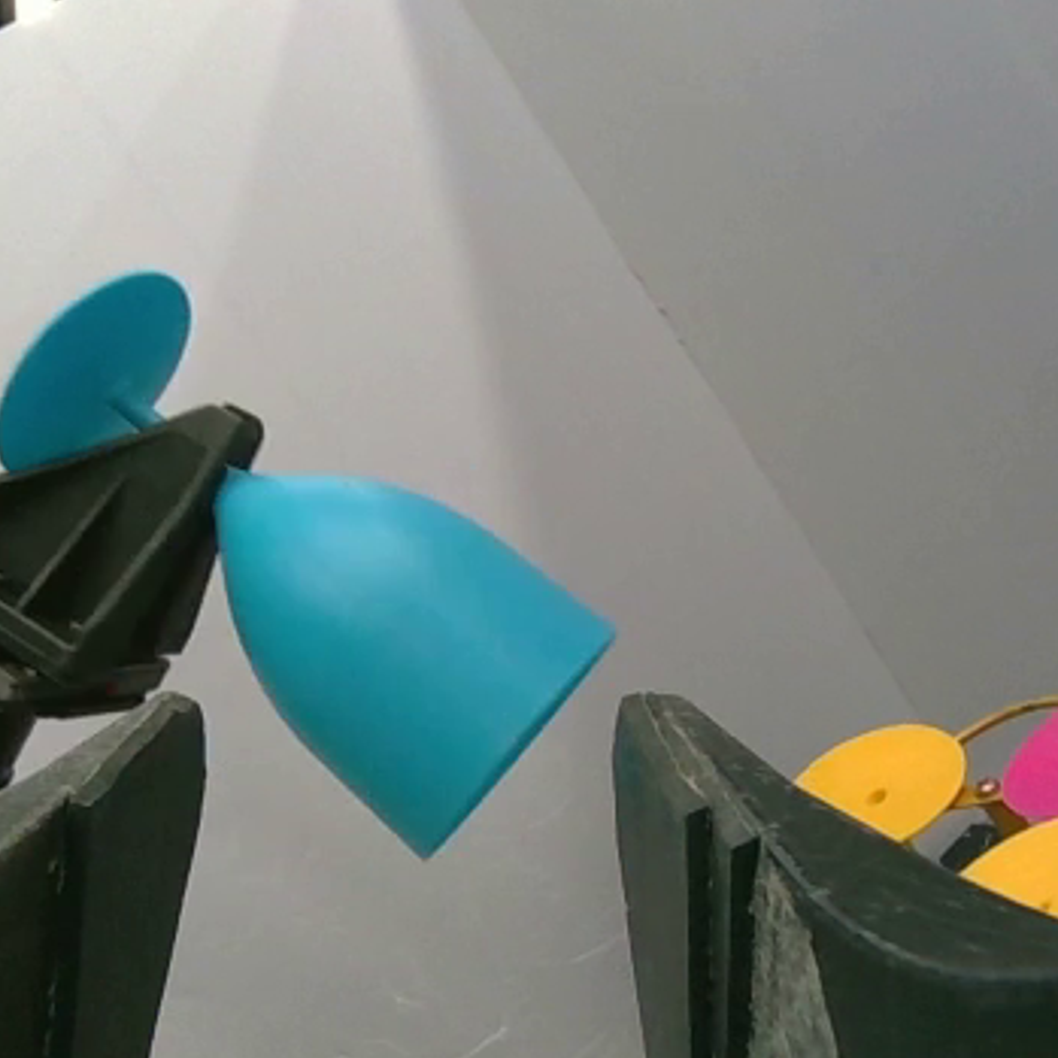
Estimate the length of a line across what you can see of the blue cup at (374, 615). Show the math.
True size ~ 6.8 cm
Edge pixels: (288, 721), (457, 514)
Apparent size = sqrt((457 - 288)**2 + (721 - 514)**2) = 267 px
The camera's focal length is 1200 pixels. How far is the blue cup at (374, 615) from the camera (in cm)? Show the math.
Distance = focal length * true size / apparent size = 1200 * 6.8 / 267 = 30.6 cm
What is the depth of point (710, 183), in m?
0.87
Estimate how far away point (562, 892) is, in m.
0.92
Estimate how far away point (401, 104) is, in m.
0.93
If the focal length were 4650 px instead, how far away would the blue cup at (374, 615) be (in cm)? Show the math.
Distance = focal length * true size / apparent size = 4650 * 6.8 / 267 = 118.4 cm
